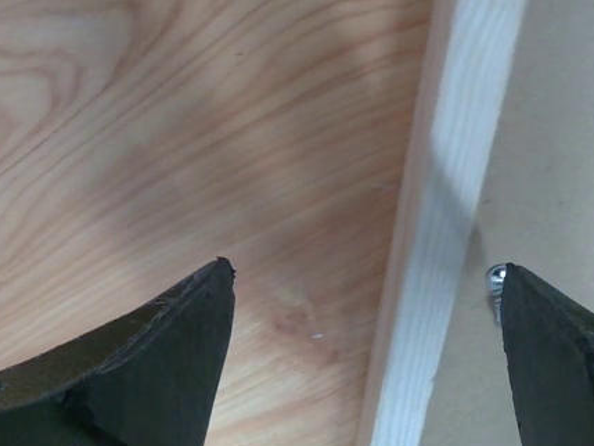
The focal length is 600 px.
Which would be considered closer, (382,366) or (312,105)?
(312,105)

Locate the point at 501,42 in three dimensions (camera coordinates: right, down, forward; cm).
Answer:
(4.6, -4.0, 12.7)

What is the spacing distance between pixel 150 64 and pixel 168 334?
0.230 ft

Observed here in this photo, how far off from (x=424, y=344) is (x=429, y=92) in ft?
0.236

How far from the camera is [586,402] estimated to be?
8.7cm

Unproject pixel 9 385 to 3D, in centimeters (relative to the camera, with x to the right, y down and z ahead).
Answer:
(-3.5, 2.0, 7.9)

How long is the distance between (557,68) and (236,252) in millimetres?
97

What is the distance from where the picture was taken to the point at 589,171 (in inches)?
6.05

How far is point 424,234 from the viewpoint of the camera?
0.493ft

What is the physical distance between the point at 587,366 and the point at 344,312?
0.316ft

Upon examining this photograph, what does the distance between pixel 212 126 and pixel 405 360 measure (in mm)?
84

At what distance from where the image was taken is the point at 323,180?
0.514 feet

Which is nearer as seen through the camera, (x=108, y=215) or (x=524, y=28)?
(x=524, y=28)

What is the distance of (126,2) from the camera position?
0.447 ft

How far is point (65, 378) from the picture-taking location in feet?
0.266

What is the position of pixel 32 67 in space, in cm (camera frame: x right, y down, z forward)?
(-6.0, -3.6, 14.4)

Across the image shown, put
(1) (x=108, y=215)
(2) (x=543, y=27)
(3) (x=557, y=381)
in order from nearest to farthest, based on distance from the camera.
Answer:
(3) (x=557, y=381) < (2) (x=543, y=27) < (1) (x=108, y=215)

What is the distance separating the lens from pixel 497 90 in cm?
13.3

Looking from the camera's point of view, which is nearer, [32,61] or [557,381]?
[557,381]

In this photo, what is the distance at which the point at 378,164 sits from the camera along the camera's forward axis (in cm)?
15.4

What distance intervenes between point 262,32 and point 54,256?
8.4 cm

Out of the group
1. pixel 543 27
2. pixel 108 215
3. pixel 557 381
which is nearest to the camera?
pixel 557 381

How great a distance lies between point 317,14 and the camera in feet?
0.446
